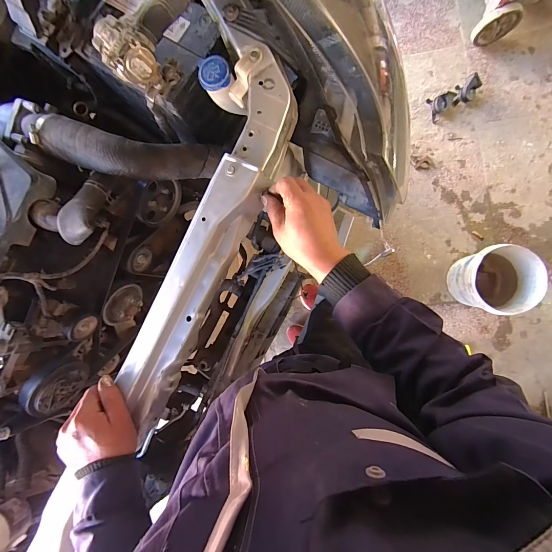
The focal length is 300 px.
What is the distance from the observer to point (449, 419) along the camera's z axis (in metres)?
0.29

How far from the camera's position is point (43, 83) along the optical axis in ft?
2.36

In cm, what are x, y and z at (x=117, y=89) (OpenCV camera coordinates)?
(-32.2, -37.8, 61.0)

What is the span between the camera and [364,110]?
0.49 metres

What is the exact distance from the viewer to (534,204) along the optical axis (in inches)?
54.13

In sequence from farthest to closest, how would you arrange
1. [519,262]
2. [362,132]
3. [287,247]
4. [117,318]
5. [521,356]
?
1. [521,356]
2. [519,262]
3. [117,318]
4. [362,132]
5. [287,247]

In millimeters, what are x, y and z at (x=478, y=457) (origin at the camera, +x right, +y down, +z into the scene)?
(156, 140, 233)

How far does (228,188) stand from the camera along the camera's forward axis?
445 mm

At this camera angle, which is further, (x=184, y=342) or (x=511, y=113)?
(x=511, y=113)

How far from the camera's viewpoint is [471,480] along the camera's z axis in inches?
6.44

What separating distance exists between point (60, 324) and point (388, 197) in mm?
697

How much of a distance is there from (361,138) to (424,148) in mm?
1172

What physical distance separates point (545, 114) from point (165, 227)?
177.4 cm

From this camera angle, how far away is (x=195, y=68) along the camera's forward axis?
19.00 inches

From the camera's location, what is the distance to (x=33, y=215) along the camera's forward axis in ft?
1.70

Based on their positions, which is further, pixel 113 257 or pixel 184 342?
pixel 113 257

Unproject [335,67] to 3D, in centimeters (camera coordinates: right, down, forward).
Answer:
(9.3, -32.9, 47.4)

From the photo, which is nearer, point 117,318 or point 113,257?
point 113,257

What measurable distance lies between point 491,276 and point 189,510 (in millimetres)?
1477

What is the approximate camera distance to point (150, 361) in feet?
1.46

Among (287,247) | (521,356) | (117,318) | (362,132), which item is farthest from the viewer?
(521,356)

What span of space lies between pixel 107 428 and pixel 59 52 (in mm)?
618

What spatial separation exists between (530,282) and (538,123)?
81.9cm
